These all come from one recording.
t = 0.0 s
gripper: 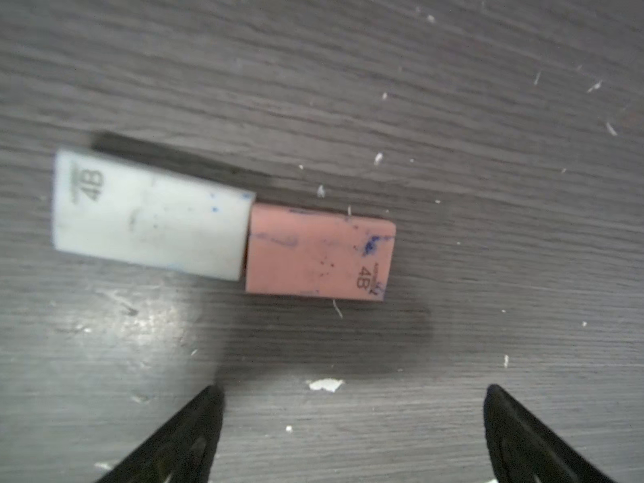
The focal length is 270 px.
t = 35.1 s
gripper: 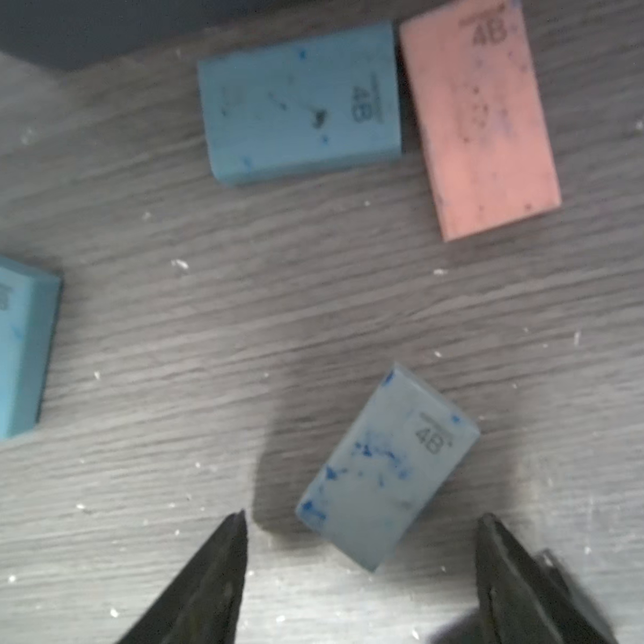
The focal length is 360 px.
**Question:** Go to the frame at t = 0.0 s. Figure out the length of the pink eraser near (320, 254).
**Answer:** It's 44 mm long.

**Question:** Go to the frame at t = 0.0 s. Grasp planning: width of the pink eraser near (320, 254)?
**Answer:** It measures about 25 mm.

